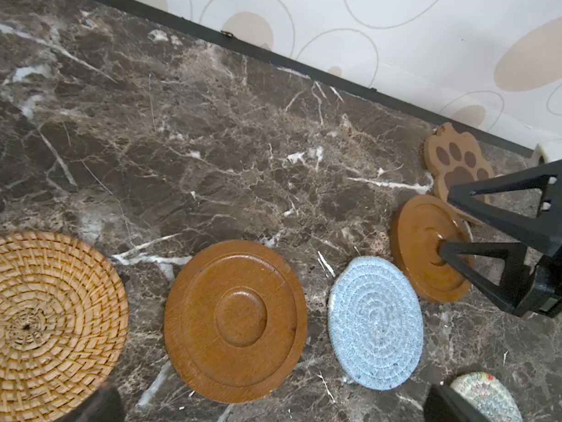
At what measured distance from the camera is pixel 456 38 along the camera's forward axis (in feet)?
1.174

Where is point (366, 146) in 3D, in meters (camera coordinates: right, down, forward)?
(0.094, -0.066, 0.347)

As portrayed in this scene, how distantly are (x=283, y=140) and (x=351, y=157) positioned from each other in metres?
0.079

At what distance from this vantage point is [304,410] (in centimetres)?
23.2

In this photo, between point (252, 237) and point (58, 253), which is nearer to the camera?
point (58, 253)

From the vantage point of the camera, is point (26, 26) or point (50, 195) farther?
point (26, 26)

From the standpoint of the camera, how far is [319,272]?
10.81 inches

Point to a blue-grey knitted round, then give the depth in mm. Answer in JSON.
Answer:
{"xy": [375, 323], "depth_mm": 274}

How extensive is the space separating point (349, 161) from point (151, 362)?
0.250 m

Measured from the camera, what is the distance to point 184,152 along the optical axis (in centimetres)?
25.8

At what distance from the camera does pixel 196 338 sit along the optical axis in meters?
0.209

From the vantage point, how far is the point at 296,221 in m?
0.282

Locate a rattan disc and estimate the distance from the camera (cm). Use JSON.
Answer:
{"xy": [14, 332], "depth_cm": 17.5}

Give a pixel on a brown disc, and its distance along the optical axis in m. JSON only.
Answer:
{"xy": [236, 321], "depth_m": 0.226}

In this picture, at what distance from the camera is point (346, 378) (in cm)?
25.4

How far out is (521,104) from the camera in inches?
17.68

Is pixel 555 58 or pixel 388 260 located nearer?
pixel 388 260

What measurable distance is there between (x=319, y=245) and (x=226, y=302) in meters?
0.101

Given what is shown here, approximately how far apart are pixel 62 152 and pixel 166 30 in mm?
142

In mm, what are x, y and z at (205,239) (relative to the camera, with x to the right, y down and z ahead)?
(-60, 22, 242)
